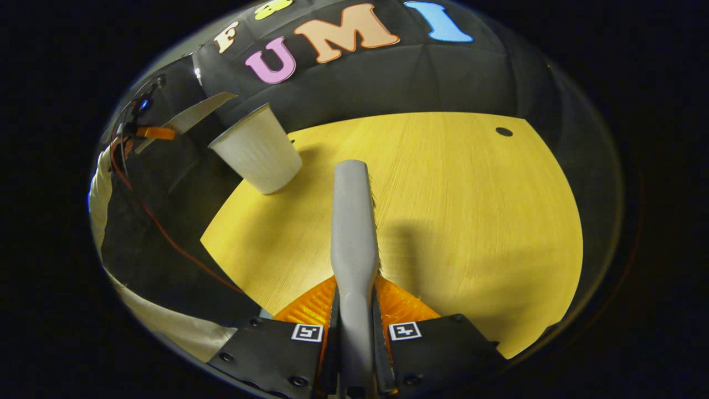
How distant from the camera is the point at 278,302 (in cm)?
22.0

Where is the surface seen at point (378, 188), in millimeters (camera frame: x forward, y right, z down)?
(273, 43, -49)

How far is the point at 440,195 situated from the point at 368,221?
0.16 metres

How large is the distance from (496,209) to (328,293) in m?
0.23

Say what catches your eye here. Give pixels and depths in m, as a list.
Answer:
- broom (354,221): 0.114 m
- bin (257,149): 0.291 m

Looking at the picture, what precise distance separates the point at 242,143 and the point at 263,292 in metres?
0.29

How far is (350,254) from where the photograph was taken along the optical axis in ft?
0.34

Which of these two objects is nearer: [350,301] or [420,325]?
[420,325]

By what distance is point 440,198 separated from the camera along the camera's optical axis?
223 millimetres

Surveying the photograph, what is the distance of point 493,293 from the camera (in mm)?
137

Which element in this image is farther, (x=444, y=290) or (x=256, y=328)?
(x=444, y=290)

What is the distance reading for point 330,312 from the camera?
8.9 cm

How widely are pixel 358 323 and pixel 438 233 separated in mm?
162

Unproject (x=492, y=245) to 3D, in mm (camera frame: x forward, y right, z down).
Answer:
(169, 171, 39)

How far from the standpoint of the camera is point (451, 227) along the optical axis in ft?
0.65

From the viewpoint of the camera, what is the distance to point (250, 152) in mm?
287

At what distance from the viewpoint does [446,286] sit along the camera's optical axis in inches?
6.57

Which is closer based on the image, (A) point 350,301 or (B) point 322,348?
(B) point 322,348
